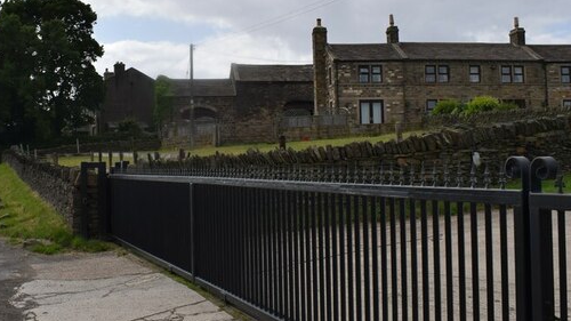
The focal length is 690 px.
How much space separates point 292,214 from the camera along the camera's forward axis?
5467 millimetres

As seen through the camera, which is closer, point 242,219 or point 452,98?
point 242,219

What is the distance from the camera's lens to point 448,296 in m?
3.73

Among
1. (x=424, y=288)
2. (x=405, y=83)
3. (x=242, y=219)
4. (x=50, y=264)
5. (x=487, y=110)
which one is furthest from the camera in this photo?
(x=405, y=83)

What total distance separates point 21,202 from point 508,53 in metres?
40.3

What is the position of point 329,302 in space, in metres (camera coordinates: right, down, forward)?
(0.31, 1.01, 4.89)

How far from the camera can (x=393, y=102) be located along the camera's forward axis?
47888 millimetres

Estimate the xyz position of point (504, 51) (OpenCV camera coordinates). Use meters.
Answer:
(15.88, -7.85, 51.44)

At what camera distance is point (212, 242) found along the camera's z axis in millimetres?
7227

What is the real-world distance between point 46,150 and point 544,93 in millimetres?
35068

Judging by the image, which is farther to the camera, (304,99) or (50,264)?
(304,99)

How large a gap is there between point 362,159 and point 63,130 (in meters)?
49.5

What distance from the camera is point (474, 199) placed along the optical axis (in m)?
3.52

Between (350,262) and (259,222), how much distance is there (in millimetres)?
1524

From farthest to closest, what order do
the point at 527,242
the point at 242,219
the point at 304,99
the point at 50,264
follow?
1. the point at 304,99
2. the point at 50,264
3. the point at 242,219
4. the point at 527,242

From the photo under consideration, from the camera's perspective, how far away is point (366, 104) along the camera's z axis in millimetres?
47654

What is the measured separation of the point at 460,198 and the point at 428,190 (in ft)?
0.85

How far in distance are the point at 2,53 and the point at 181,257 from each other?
50539 mm

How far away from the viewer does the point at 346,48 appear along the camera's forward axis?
48.9m

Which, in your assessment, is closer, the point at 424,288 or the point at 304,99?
the point at 424,288

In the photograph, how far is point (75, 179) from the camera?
12292mm

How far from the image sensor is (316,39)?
49.3 meters

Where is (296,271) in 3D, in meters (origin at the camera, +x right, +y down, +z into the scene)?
(0.09, 0.87, 5.44)
